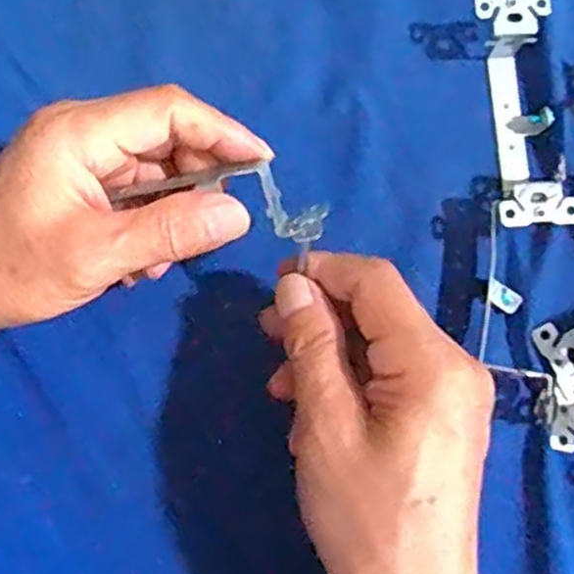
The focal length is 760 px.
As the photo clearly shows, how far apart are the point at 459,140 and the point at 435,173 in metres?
0.02

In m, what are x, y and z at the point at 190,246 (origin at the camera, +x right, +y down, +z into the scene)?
(-0.036, -0.015, 0.279)

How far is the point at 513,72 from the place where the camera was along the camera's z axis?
0.35 metres

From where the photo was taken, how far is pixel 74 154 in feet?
0.87

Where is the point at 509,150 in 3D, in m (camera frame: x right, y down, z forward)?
(0.103, -0.063, 0.347)

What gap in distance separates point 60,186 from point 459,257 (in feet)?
0.58

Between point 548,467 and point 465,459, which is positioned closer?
point 465,459

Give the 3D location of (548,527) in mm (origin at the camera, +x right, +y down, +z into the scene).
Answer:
(107, 98, 325)

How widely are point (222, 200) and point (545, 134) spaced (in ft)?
0.54

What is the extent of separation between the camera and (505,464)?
33.4 cm

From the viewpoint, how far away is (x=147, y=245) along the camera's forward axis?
0.27 m

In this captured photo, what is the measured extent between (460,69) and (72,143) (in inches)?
7.47

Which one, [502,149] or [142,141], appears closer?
[142,141]

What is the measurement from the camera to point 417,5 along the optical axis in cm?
35.9

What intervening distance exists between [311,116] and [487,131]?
82 millimetres

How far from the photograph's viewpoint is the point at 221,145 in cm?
29.0

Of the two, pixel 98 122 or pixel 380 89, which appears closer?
pixel 98 122

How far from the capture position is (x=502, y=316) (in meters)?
0.34

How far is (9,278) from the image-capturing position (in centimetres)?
27.1

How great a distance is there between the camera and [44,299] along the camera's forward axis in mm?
275

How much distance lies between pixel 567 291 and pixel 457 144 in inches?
3.22
